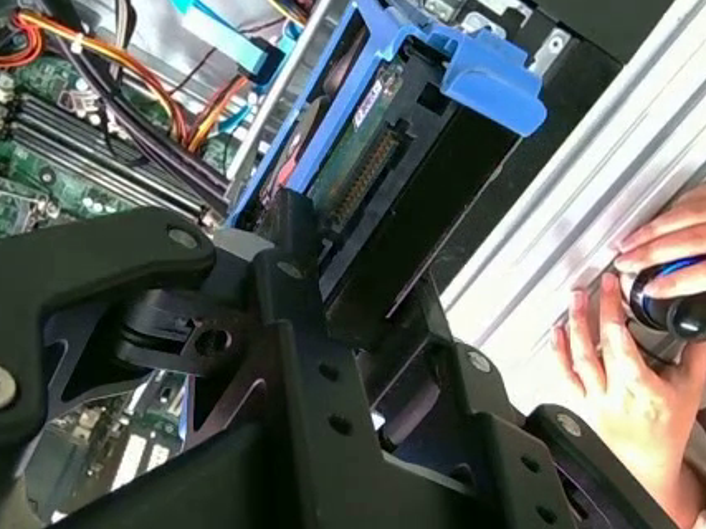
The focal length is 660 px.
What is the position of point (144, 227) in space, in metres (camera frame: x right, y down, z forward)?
(-0.034, -0.006, 0.106)

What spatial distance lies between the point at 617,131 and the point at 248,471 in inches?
16.59

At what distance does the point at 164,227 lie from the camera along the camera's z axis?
4.28 inches

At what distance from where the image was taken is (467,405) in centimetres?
10.9

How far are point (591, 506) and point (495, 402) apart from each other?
0.02 metres

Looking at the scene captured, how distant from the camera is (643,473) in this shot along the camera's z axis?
528 mm

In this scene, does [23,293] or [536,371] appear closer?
[23,293]

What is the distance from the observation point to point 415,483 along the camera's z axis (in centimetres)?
8.9

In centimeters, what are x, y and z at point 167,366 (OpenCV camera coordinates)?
(-3.1, 1.7, 10.8)

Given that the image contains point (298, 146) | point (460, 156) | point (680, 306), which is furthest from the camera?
point (680, 306)

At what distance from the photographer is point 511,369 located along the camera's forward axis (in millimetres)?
521

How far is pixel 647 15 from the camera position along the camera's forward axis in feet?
0.78

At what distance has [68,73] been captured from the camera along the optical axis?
0.39m

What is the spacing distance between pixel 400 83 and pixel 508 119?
0.02m

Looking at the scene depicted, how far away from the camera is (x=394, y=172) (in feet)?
0.42

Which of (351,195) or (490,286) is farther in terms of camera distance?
(490,286)

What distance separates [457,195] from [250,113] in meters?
0.24
